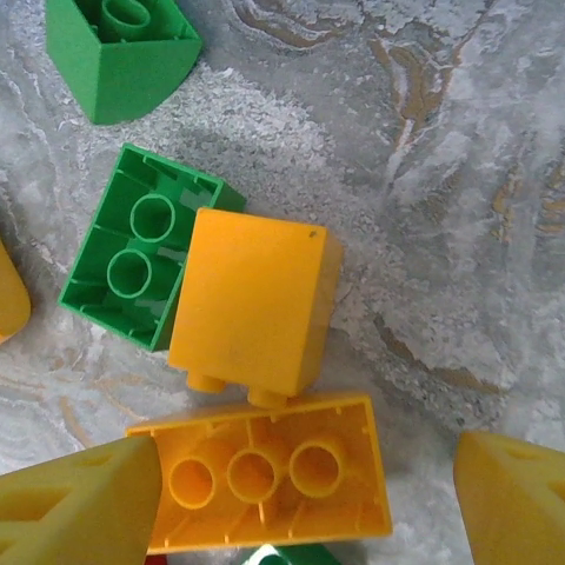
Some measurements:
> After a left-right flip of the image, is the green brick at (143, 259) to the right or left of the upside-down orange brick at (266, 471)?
Right.
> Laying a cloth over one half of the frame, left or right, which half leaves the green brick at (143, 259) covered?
Left.
